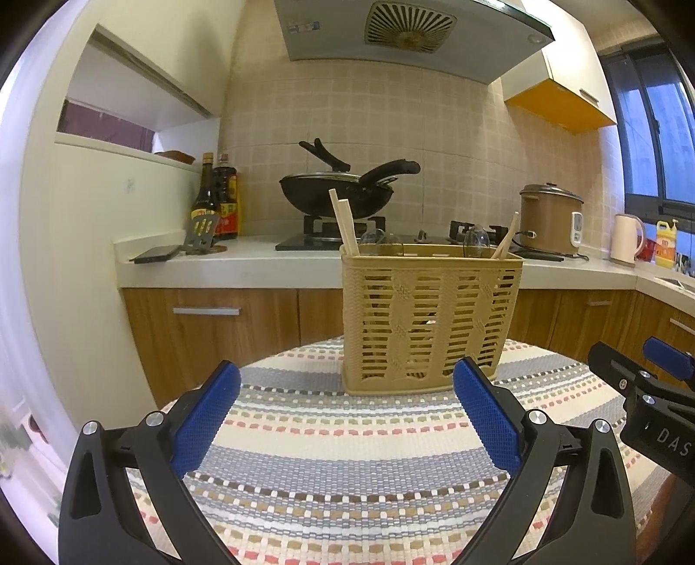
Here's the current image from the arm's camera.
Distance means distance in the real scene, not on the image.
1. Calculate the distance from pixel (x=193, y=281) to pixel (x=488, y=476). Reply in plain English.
It's about 493 mm.
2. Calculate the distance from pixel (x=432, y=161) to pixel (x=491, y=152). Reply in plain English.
It's about 295 mm.
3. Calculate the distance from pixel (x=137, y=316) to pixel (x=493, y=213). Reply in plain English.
It's about 1268 mm.
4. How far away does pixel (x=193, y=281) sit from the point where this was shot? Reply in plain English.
The camera is 416 mm from pixel (x=193, y=281).
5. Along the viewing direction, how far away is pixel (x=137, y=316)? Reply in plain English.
Roughly 434 mm.
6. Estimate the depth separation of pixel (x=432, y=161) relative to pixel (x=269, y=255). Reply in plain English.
by 499 mm
